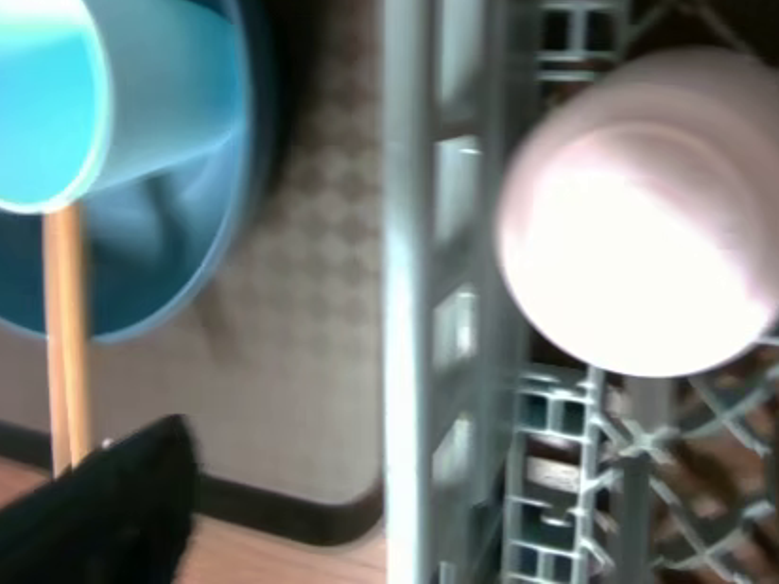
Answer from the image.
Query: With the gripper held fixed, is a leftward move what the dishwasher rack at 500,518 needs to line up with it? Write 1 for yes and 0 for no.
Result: 1
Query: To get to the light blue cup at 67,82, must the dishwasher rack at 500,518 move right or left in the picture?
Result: left
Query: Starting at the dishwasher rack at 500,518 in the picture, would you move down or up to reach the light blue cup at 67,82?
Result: up
